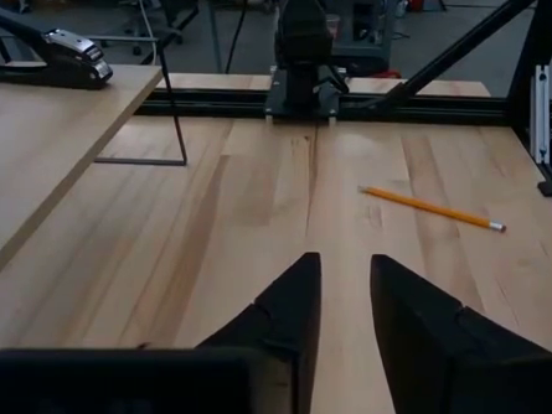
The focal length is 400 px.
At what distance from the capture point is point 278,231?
1.645 feet

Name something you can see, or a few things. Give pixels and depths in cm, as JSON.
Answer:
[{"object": "black stapler", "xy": [52, 58], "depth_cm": 45.9}]

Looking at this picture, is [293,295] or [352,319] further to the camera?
[352,319]

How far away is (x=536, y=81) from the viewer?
60.1 cm

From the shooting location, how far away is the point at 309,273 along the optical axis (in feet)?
0.298

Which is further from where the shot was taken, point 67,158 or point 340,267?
point 340,267

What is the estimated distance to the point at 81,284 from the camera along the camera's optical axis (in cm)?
45.7

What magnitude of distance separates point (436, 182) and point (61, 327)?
0.489 m

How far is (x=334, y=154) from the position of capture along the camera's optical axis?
630mm

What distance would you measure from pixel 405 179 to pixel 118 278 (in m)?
0.394

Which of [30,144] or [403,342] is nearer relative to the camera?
[403,342]

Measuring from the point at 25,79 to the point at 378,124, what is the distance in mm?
513

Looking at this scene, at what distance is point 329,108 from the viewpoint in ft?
2.294

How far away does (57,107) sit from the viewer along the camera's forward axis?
0.451 metres

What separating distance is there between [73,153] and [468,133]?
0.589 meters

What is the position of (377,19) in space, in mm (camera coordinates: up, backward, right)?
(1592, -3321, 865)

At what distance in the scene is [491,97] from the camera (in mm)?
720

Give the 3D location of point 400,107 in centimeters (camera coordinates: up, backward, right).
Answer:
(18.0, -70.5, 22.4)
